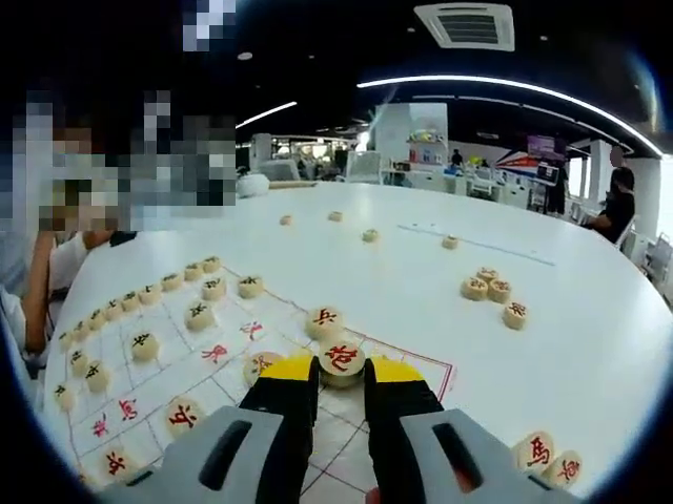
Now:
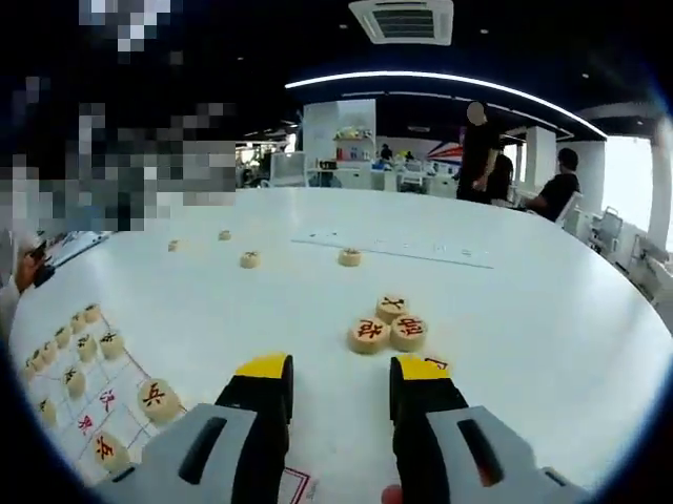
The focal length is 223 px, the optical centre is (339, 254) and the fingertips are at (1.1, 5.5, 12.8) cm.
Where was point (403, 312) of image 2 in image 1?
[495, 277]
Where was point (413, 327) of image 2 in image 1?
[502, 286]
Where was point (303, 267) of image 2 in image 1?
[415, 245]
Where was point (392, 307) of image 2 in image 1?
[487, 274]
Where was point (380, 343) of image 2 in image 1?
[484, 293]
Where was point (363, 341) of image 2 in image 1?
[475, 289]
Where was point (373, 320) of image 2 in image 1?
[477, 279]
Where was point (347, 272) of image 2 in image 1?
[448, 253]
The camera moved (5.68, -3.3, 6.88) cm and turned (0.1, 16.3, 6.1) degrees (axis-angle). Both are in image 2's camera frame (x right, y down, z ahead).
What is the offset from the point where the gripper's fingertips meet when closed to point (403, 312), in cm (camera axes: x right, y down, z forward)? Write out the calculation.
Same point in image 1: (495, 277)
Lens distortion: large, but it mostly cancels out here
Without the rotation = (495, 277) rotated by (-0.1, -16.3, -6.1) degrees = (416, 263)
Shift in y = 263 - 312 = -49 px
Pixels from centre = 263 - 254 = 9 px
Depth = (focal length * move down - pixels from centre * move ahead) / shift = (223 * (-3.3) - 9 * 6.88) / (-49) = (-735.9 - 61.92) / (-49) = -797.82 / (-49) = 16.3 cm
Right of the camera: about 4.9 cm
Down from the camera: about 4.5 cm
Offset = (right, down, depth) - fingertips = (4.9, 4.5, 16.3) - (1.1, 5.5, 12.8) = (3.8, -1.0, 3.5) cm
Between the fingers? no
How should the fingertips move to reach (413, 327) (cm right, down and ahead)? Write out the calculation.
Same point in image 1: (502, 286)
Lens distortion: large, but it mostly cancels out here
Without the rotation = (502, 286) rotated by (-0.1, -16.3, -6.1) degrees = (422, 270)
Shift in y = 270 - 327 = -57 px
Pixels from centre = 270 - 254 = 16 px
Depth = (focal length * move down - pixels from centre * move ahead) / shift = (223 * (-3.3) - 16 * 6.88) / (-57) = (-735.9 - 110.08) / (-57) = -845.98 / (-57) = 14.8 cm
Right of the camera: about 5.3 cm
Down from the camera: about 5.2 cm
Offset = (right, down, depth) - fingertips = (5.3, 5.2, 14.8) - (1.1, 5.5, 12.8) = (4.2, -0.3, 2.0) cm
Between the fingers? no
